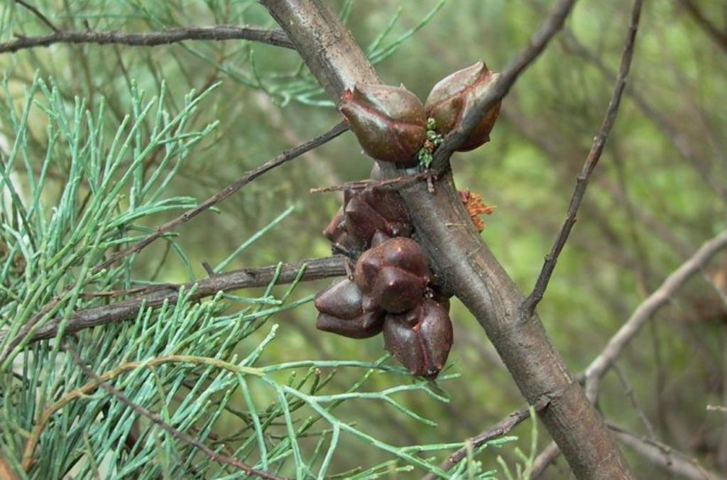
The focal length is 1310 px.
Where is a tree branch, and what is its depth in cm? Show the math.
Position in the image: (223, 193)
Opposite edges: (93, 270), (343, 123)
Size in the image = √((343 − 93)² + (270 − 123)²) = 290 px
Real size ≈ 7.6 cm
Depth = focal length × real size / size in the image = 1310 × 7.6 / 290 = 34.3 cm
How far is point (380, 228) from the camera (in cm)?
33.7
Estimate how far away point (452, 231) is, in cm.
33.0
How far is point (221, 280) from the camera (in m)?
0.346
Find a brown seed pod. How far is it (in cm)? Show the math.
Position in the image: (463, 102)
Opposite edges: (458, 149), (467, 67)
Size in the image = √((467 − 458)² + (149 − 67)²) = 82 px
Real size ≈ 2.1 cm
Depth = focal length × real size / size in the image = 1310 × 2.1 / 82 = 33.5 cm
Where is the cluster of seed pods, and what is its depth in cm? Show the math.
Position in the image: (387, 223)
Opposite edges: (387, 348), (416, 96)
Size in the image = √((416 − 387)² + (348 − 96)²) = 254 px
Real size ≈ 6.4 cm
Depth = focal length × real size / size in the image = 1310 × 6.4 / 254 = 33.0 cm
